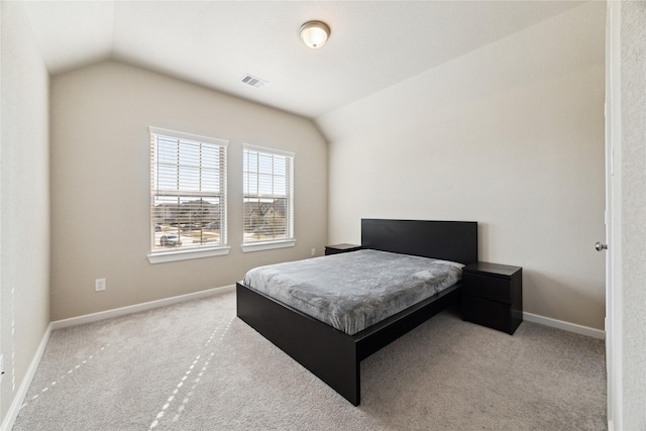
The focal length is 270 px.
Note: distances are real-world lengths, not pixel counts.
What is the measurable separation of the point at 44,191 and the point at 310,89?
3.03 m

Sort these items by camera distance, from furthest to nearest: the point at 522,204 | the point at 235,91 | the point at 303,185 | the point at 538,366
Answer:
the point at 303,185, the point at 235,91, the point at 522,204, the point at 538,366

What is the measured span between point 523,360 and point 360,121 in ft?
11.7

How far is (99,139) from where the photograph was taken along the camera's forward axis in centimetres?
288

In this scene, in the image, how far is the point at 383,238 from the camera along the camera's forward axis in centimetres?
415

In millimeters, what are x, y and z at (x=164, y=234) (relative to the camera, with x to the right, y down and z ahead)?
(-1953, 236, 3334)

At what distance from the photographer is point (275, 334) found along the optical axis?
2.34 m

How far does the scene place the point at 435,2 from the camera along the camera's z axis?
2.15 metres

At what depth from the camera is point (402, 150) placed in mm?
4012

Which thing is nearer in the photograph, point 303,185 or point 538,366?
point 538,366

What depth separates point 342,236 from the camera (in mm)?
4977

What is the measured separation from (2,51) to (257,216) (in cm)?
302

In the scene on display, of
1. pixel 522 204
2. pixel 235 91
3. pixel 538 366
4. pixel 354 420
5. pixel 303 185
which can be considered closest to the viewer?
pixel 354 420

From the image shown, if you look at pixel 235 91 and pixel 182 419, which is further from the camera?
pixel 235 91

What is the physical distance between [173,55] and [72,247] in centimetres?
224

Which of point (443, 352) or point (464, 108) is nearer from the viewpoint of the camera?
point (443, 352)

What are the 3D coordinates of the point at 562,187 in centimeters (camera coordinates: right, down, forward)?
(238, -28, 269)

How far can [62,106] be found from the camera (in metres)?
2.68

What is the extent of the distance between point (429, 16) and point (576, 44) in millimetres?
1375

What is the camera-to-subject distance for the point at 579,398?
1715 millimetres

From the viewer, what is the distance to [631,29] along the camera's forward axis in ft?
2.47

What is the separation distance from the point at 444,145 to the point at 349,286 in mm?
2400

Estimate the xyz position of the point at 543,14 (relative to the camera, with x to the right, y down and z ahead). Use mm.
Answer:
(1849, -1684, 2275)
